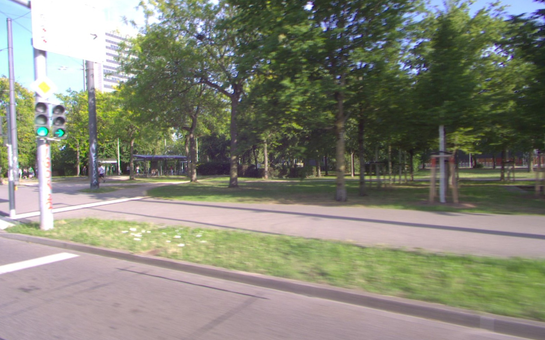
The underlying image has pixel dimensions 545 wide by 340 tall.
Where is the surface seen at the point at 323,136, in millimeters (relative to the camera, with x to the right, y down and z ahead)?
(2130, -1384, 14732)

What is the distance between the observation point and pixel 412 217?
8294 millimetres

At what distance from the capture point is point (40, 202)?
45.5 ft

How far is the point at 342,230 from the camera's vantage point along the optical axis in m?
7.09

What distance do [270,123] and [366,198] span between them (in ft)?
15.8

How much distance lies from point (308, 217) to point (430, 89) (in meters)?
5.46

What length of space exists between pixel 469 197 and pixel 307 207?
6266 mm

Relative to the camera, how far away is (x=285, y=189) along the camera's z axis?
1908 centimetres

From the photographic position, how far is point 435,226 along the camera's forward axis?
23.7ft

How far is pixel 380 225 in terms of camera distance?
7495mm

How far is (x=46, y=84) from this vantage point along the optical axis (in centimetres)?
799

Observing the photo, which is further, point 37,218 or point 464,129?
point 464,129

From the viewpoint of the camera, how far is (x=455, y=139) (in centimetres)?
1817

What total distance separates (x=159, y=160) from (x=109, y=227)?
45.4 m

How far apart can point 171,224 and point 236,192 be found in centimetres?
894

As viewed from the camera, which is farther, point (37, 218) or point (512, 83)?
point (512, 83)

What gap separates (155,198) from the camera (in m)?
14.4

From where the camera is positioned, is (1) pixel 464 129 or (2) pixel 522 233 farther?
(1) pixel 464 129

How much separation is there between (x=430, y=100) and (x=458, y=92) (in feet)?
2.39

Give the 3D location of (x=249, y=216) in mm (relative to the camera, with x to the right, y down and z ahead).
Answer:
(-620, 1181, 9064)

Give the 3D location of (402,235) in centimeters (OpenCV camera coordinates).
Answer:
(238, 117, 648)

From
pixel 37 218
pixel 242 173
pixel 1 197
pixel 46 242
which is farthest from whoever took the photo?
pixel 242 173

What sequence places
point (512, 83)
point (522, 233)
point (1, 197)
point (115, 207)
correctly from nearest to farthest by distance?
point (522, 233) → point (115, 207) → point (1, 197) → point (512, 83)
